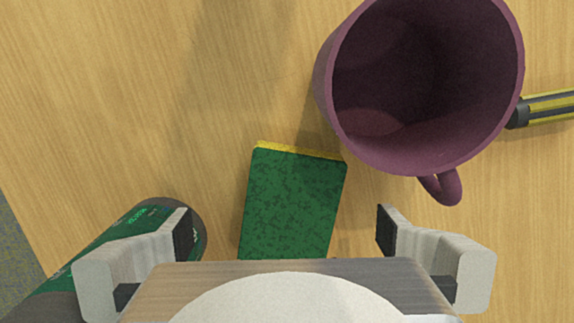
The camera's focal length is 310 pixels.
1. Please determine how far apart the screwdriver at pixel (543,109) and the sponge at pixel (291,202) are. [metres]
Looks like 0.172 m.
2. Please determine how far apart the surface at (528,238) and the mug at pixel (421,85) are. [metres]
Looks like 0.155 m.
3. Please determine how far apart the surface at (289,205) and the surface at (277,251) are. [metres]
Looks like 0.037 m.
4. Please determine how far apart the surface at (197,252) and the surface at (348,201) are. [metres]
Looks like 0.118 m.
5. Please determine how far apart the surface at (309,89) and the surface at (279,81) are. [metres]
Looks like 0.022 m.
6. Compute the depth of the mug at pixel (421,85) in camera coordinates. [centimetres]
Maybe 20.9 cm.
